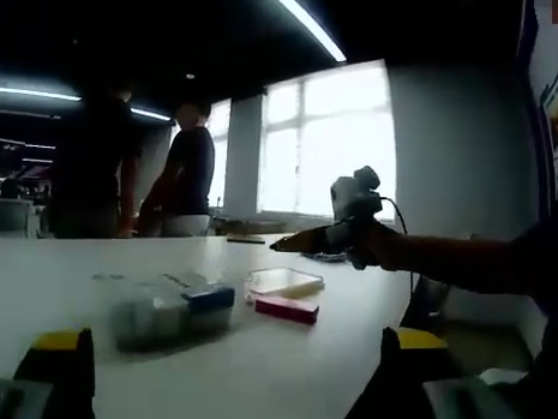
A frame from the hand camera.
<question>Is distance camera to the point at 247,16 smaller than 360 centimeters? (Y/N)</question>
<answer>Y</answer>
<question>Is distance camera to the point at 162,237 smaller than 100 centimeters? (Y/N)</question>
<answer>N</answer>
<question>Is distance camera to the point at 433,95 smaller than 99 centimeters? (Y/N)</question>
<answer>N</answer>
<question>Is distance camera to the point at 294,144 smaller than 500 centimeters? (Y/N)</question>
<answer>Y</answer>
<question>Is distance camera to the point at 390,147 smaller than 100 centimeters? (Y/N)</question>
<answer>N</answer>
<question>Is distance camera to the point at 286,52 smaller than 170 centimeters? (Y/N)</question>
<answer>N</answer>
